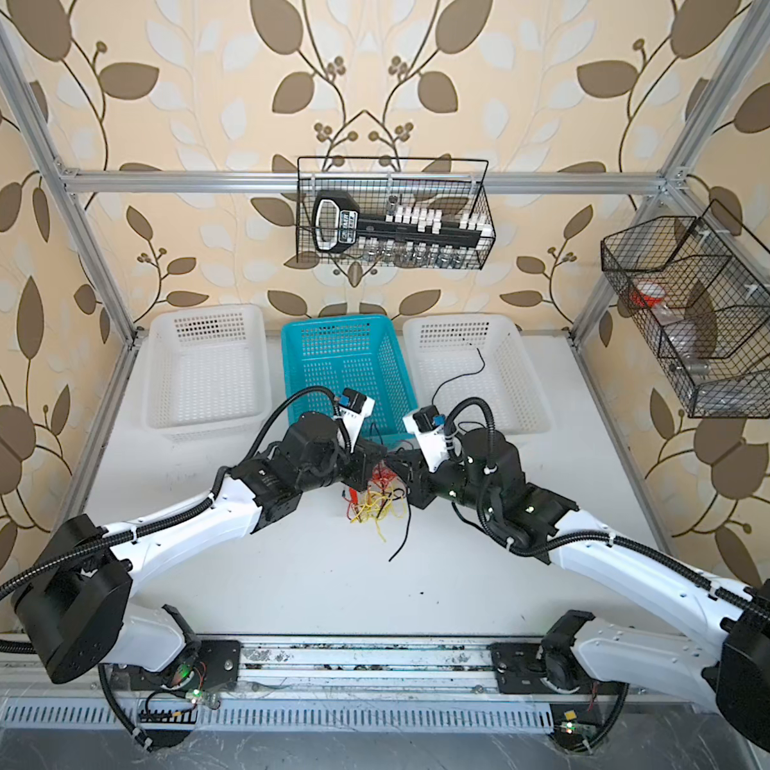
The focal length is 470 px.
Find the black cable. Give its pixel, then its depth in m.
(477, 372), 1.123 m
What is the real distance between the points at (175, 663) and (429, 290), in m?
0.919
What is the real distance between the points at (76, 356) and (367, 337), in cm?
66.2
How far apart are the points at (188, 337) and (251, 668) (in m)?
0.732
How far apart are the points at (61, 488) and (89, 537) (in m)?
0.636
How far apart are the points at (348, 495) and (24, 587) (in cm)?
51.7
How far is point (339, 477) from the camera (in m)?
0.694
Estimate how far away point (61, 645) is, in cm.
42.3
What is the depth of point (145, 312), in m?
1.223
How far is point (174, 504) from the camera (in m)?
0.527
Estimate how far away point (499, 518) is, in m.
0.602
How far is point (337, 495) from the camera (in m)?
0.862
